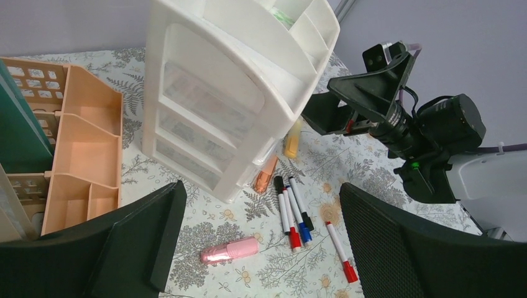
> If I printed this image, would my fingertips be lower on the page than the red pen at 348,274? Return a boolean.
false
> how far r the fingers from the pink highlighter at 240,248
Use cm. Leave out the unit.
27.5
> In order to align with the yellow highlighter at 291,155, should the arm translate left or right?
right
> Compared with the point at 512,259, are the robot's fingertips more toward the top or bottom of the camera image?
top
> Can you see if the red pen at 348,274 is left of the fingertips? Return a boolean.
false
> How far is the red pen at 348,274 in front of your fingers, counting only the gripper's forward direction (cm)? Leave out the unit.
4.7
